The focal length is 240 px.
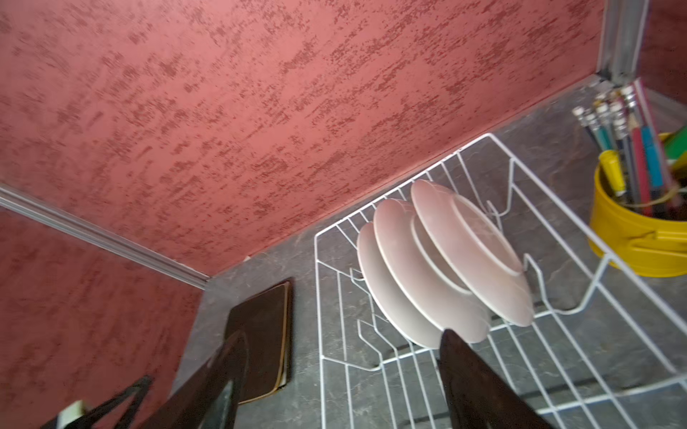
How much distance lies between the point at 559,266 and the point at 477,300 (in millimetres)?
137

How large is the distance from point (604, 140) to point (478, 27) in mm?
269

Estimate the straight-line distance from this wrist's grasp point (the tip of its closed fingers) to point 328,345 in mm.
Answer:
412

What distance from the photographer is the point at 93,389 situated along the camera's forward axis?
57.5cm

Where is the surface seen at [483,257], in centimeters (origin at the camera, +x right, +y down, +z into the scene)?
(14.6, 4.6, 24.5)

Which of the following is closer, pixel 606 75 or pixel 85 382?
pixel 606 75

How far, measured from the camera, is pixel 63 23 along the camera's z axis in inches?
13.96

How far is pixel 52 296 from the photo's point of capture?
0.579 meters

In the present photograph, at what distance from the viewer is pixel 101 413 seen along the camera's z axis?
0.919ft

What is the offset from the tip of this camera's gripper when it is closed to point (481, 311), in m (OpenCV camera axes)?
(0.167, 0.062, 0.188)

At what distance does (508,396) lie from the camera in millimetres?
61

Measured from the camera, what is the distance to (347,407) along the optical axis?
1.249ft

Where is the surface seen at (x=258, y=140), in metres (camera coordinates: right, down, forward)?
(-0.170, -0.134, 0.507)

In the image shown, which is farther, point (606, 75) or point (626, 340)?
point (606, 75)

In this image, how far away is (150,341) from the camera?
70.1cm

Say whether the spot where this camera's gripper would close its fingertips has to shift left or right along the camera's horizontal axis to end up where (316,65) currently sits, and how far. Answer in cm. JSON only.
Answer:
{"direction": "left", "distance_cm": 3.8}

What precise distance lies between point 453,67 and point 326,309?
49.8 cm

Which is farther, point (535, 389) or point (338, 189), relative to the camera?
point (338, 189)

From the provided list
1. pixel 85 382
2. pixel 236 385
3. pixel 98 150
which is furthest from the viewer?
pixel 85 382

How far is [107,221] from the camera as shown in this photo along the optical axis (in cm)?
66.4

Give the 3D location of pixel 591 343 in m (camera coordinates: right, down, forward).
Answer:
(0.280, 0.140, 0.268)

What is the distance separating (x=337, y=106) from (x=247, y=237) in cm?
47.7

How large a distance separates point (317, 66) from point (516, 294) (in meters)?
0.416

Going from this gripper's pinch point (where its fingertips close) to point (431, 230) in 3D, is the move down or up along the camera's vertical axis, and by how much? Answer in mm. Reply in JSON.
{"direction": "up", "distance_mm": 30}

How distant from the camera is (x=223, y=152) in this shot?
0.523 m

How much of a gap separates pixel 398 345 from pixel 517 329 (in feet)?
0.543

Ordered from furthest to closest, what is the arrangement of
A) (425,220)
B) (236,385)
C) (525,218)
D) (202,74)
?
(202,74) → (525,218) → (425,220) → (236,385)
